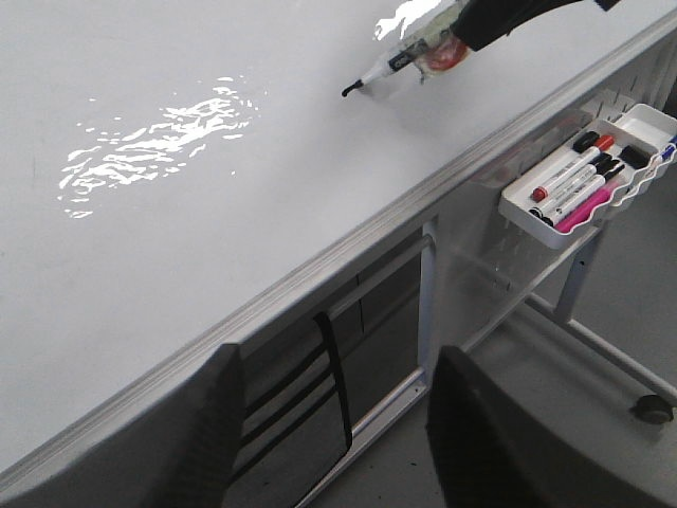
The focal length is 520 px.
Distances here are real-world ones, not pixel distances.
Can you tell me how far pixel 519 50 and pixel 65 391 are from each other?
0.401 metres

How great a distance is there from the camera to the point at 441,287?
1.899 feet

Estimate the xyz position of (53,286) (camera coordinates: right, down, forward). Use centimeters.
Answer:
(-14.7, 2.7, 27.0)

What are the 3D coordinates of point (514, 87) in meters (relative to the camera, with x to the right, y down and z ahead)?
(0.143, -0.119, 0.428)

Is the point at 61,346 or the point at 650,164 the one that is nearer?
the point at 61,346

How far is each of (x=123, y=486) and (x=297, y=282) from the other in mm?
278

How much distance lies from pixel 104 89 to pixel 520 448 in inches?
10.84

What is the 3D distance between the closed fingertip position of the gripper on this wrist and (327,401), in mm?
425

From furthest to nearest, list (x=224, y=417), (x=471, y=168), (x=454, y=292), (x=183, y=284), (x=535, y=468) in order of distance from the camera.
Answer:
(x=454, y=292)
(x=471, y=168)
(x=183, y=284)
(x=224, y=417)
(x=535, y=468)

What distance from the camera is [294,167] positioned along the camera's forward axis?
1.106 ft

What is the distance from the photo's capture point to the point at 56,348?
27.4cm

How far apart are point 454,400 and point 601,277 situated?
1.382m

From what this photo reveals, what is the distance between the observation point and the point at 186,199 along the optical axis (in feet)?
0.997

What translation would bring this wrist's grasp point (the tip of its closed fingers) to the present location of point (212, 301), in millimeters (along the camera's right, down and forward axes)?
(-76, 8, 199)

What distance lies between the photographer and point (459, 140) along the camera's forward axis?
40.4 centimetres

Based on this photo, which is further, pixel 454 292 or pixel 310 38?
pixel 454 292

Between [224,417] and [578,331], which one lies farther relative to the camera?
[578,331]

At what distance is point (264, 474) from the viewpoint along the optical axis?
51.2cm

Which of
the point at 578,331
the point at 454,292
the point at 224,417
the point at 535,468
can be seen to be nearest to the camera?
the point at 535,468

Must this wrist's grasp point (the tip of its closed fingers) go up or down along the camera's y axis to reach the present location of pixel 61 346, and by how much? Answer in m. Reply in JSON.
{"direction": "down", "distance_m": 0.026}

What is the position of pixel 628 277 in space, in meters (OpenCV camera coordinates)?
(0.723, 0.112, 1.315)

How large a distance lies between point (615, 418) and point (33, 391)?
113.3 cm

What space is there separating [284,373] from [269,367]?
0.065 feet

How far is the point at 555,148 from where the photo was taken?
0.620 metres

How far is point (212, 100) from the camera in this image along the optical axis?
12.15 inches

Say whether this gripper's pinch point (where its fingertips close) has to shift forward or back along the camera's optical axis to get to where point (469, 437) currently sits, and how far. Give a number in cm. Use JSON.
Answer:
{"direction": "back", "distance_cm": 2.7}

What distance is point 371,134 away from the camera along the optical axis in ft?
1.197
